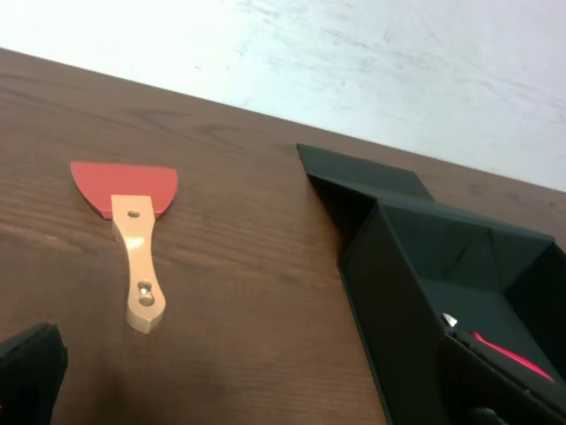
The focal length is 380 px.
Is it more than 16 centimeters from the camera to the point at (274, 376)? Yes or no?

Yes.

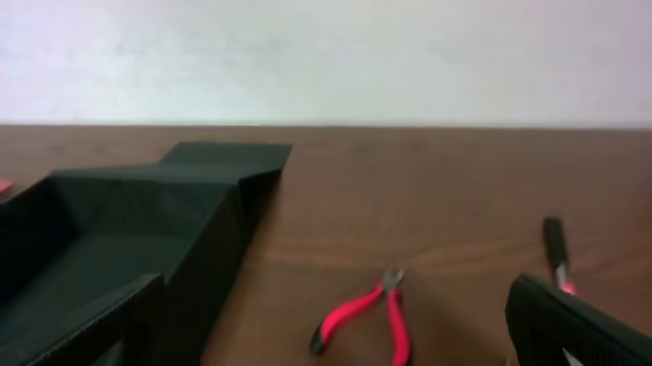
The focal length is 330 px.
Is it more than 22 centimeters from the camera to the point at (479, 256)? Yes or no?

Yes.

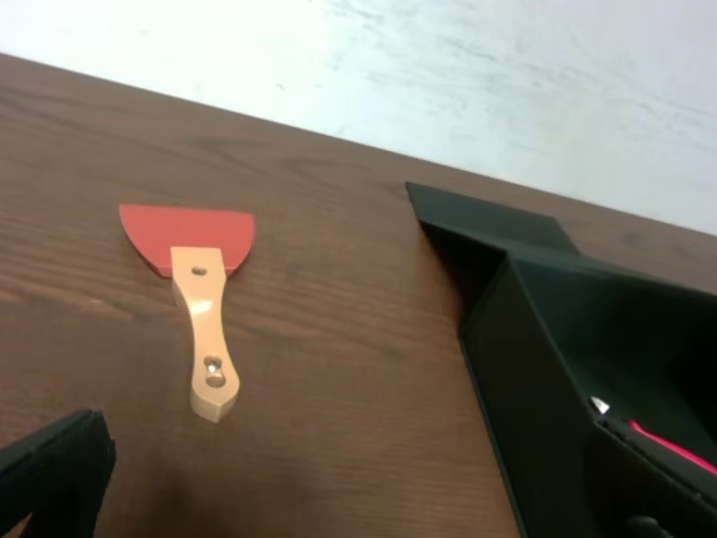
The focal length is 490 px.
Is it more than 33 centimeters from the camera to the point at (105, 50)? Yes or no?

Yes.

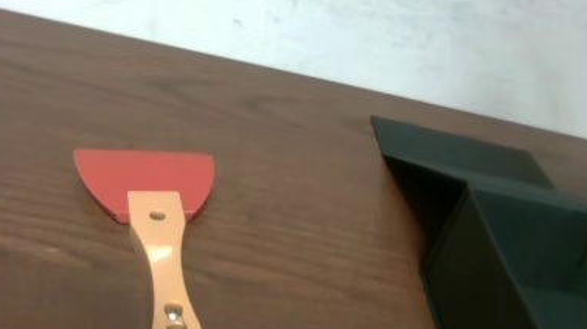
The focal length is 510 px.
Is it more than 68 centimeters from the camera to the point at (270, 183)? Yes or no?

No.

